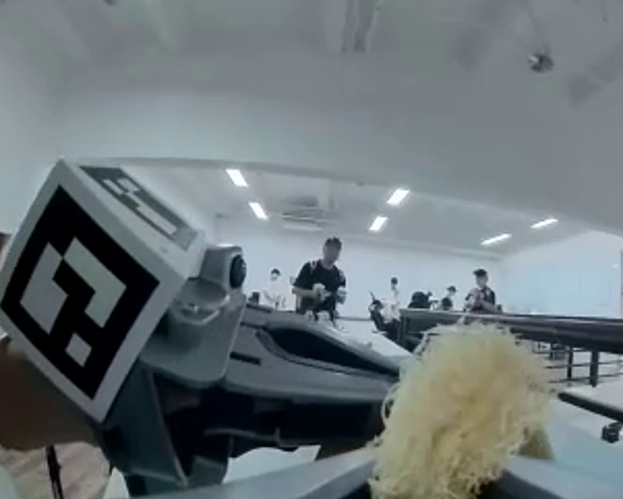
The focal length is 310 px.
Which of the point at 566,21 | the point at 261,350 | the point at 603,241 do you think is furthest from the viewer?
the point at 603,241

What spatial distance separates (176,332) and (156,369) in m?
0.019

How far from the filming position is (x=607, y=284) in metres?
3.681

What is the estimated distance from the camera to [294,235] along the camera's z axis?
241.40 inches

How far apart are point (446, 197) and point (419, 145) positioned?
596mm

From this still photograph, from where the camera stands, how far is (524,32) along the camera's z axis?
2272 mm

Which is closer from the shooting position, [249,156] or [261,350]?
[261,350]

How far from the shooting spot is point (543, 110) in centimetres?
292.9

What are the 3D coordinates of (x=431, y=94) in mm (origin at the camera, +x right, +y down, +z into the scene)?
(1129, -1657, 2990)

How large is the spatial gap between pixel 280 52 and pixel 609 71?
3.468 metres

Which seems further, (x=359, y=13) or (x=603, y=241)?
(x=603, y=241)

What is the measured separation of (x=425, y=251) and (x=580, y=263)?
299.8cm

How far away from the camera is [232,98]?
3.056m

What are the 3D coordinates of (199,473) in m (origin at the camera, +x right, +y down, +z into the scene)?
(-0.064, 0.107, 0.141)

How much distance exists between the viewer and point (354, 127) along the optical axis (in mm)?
3001

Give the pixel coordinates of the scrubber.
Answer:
(456,423)

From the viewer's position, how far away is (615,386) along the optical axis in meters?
2.570

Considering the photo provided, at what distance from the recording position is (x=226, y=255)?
0.554ft
